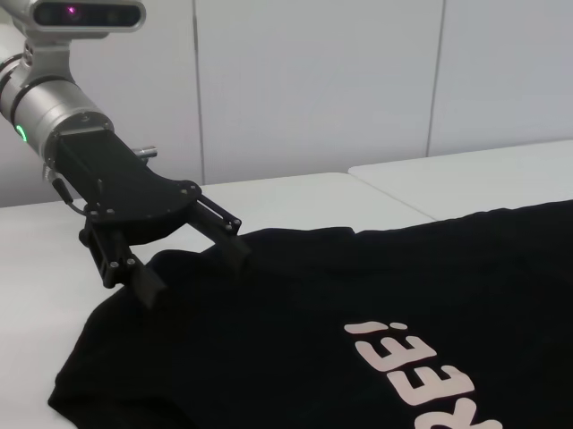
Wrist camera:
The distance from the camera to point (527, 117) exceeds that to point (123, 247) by 67 cm.
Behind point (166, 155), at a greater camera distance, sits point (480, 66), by 12 cm.
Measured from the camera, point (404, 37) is 88 cm away.
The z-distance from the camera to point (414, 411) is 34 cm.
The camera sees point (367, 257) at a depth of 54 cm.
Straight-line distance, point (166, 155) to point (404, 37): 42 cm.
